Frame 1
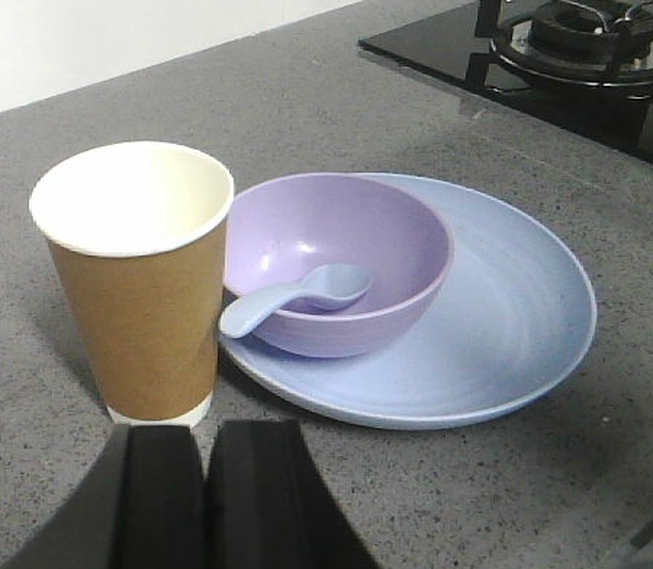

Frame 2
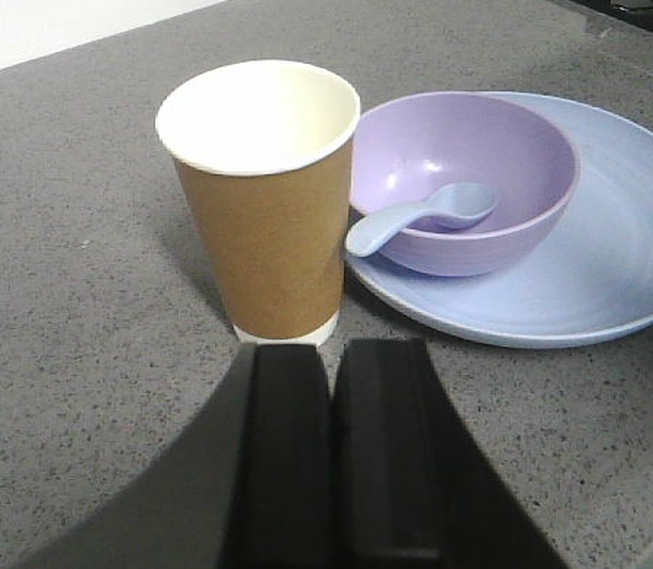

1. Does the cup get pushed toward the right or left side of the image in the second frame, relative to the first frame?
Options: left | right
right
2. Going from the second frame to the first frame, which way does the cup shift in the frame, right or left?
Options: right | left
left
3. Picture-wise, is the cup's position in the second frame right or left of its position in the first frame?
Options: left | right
right
